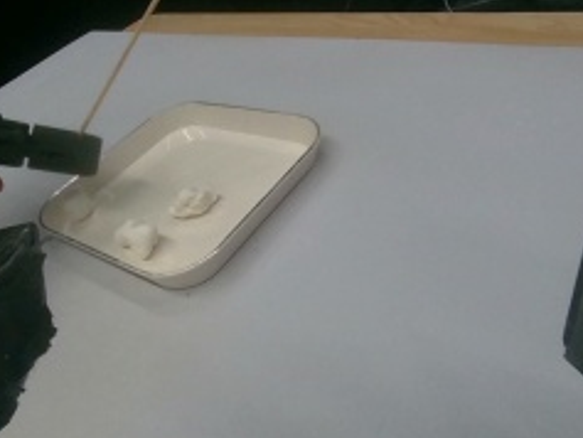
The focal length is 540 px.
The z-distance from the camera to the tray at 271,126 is 36.5 centimeters.
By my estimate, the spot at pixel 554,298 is 22.7 centimeters from the camera.
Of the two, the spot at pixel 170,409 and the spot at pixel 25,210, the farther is the spot at pixel 25,210.
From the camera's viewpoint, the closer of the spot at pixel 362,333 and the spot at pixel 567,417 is the spot at pixel 567,417.
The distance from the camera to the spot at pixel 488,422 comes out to 19.5 centimeters.
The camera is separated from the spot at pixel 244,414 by 21.7 centimeters.
